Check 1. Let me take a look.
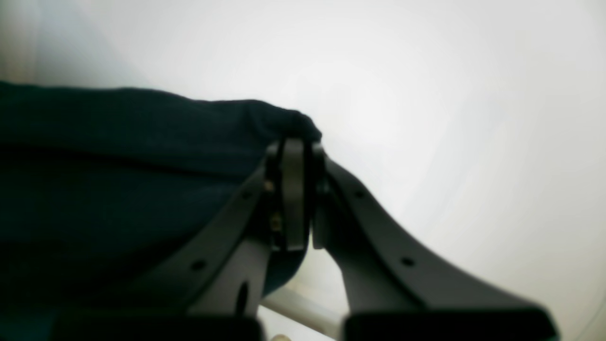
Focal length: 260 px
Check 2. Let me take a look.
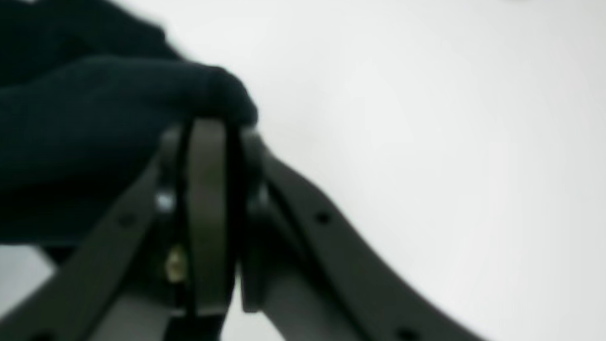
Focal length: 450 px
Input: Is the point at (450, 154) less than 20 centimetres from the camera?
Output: Nope.
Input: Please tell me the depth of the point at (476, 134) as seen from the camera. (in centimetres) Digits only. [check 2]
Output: 38.1
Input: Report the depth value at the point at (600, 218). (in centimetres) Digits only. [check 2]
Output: 36.5
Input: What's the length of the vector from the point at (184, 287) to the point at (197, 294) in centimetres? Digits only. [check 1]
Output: 0.3
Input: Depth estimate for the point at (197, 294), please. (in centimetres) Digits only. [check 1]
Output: 4.9
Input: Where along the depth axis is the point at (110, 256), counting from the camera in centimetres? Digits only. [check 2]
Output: 7.0
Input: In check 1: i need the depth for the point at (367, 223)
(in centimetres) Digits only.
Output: 6.9
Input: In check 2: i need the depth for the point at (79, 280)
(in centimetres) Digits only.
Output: 6.3
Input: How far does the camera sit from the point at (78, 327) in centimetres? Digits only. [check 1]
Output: 3.7
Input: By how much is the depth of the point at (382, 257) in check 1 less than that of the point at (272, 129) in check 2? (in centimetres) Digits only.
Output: 27.2
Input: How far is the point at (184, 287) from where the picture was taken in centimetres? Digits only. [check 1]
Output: 5.1
